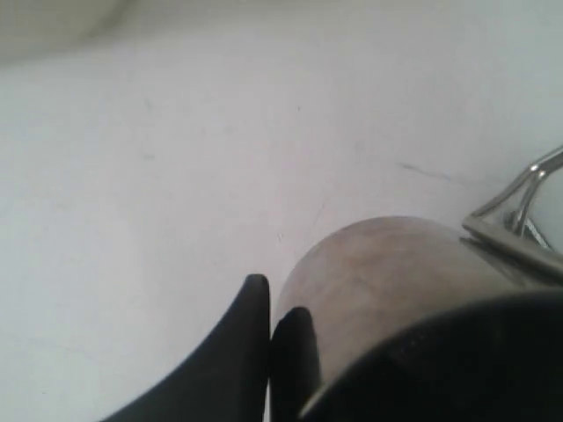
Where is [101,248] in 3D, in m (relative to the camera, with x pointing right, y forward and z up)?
(-0.073, 0.179, -0.023)

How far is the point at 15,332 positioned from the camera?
17.4 centimetres

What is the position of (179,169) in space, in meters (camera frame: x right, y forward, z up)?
(-0.043, 0.183, 0.009)

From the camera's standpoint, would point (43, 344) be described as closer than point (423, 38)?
Yes

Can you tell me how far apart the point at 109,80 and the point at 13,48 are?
3.7 cm

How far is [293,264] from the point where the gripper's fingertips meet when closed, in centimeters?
7.1

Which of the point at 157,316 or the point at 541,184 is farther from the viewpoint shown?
the point at 541,184

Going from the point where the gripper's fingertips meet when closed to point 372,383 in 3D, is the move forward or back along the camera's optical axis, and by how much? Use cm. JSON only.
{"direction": "back", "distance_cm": 5.1}

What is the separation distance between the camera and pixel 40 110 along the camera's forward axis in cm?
17.5

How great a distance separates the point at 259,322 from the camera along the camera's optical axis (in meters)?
0.090

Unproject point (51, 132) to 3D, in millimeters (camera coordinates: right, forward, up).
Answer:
(-92, 175, 24)

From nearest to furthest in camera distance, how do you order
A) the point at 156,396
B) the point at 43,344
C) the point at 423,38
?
the point at 156,396
the point at 43,344
the point at 423,38

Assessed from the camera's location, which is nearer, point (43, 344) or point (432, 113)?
point (43, 344)

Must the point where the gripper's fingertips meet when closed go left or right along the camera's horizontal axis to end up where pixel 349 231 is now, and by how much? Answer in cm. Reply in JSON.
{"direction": "right", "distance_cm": 2.8}

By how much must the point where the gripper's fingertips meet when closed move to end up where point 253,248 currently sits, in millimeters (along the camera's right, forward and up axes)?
(-13, 69, 7)

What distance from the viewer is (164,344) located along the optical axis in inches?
7.19

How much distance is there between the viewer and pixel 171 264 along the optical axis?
18.3 cm

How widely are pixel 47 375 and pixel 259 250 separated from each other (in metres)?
0.098

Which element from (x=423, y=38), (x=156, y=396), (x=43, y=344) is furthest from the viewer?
(x=423, y=38)

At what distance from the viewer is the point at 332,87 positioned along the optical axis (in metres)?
0.193

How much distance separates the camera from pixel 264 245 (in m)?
0.189

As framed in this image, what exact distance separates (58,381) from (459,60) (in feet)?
0.727

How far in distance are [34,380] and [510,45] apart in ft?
0.833

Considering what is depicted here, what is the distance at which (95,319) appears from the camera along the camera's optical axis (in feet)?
0.586

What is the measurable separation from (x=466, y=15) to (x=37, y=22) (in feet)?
0.590

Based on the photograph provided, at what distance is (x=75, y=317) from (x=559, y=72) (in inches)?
9.67

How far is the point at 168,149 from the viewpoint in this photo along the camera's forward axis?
0.182m
